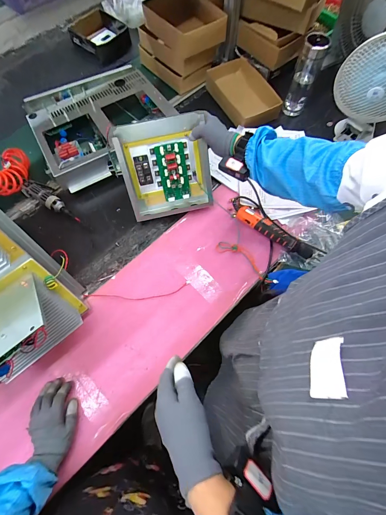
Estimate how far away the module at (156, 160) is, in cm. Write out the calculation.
Edges: (158, 118), (177, 214)
Physical span ≈ 26.1 cm
Apparent span = √((177 - 158)² + (214 - 118)²) = 98 px
Focal length ≈ 260 px
Depth = focal length · physical span / apparent span = 260 · 26.1 / 98 = 69.2 cm
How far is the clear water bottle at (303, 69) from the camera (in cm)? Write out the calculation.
Edges: (321, 32), (287, 115)
Physical span ≈ 29.3 cm
Apparent span = √((321 - 287)² + (115 - 32)²) = 90 px
Depth = focal length · physical span / apparent span = 260 · 29.3 / 90 = 84.6 cm
